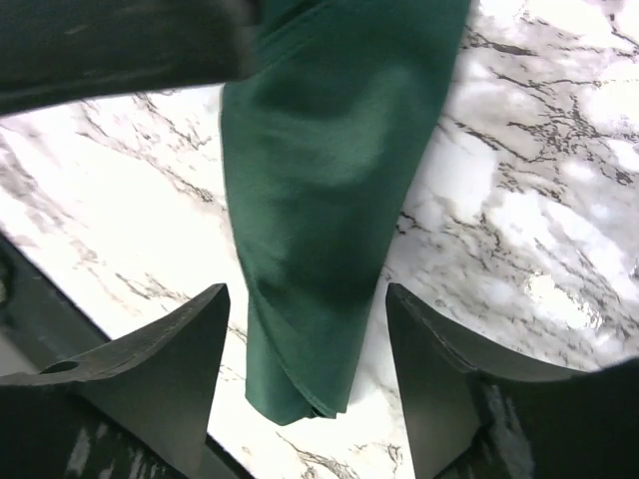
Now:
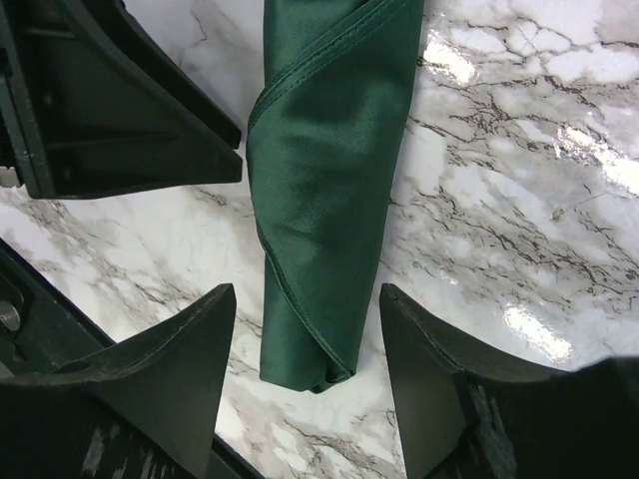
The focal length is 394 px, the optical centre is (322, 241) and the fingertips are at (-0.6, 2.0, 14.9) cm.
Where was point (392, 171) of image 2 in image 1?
[410, 187]
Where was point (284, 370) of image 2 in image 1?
[264, 401]
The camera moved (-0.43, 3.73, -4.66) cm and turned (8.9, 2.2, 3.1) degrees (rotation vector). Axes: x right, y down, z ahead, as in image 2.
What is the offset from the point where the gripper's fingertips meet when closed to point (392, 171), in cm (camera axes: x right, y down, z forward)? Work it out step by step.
Match in image 1: (410, 187)
Lens distortion: small
Without the rotation = (410, 187) rotated by (-8.9, -2.2, -3.1) degrees = (392, 245)
Parallax in y = 245 - 171 = 74 px
Pixels from centre = 245 - 241 = 4 px
Depth = (focal length × move down - pixels from centre × move ahead) / parallax = (394 × 3.73 - 4 × (-4.66)) / 74 = (1469.62 - (-18.64)) / 74 = 1488.26 / 74 = 20.1 cm
Right of the camera = (x - centre x) × depth / focal length = (392 - 322) × 20.1 / 394 = 3.6 cm
Down from the camera = (y - centre y) × depth / focal length = (171 - 241) × 20.1 / 394 = -3.6 cm
Offset = (right, down, depth) - fingertips = (3.6, -3.6, 20.1) - (-0.6, 2.0, 14.9) = (4.2, -5.6, 5.2) cm
Would closing now pinch that exact spot? no
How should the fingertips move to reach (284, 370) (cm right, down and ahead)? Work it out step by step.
Match in image 1: (264, 401)
Lens distortion: small
Without the rotation = (264, 401) rotated by (-8.9, -2.2, -3.1) degrees = (254, 483)
Parallax in y = 483 - 370 = 113 px
Pixels from centre = 483 - 241 = 242 px
Depth = (focal length × move down - pixels from centre × move ahead) / parallax = (394 × 3.73 - 242 × (-4.66)) / 113 = (1469.62 - (-1127.72)) / 113 = 2597.34 / 113 = 23.0 cm
Right of the camera = (x - centre x) × depth / focal length = (284 - 322) × 23.0 / 394 = -2.2 cm
Down from the camera = (y - centre y) × depth / focal length = (370 - 241) × 23.0 / 394 = 7.5 cm
Offset = (right, down, depth) - fingertips = (-2.2, 7.5, 23.0) - (-0.6, 2.0, 14.9) = (-1.6, 5.5, 8.1) cm
Would closing now pinch that exact spot? no
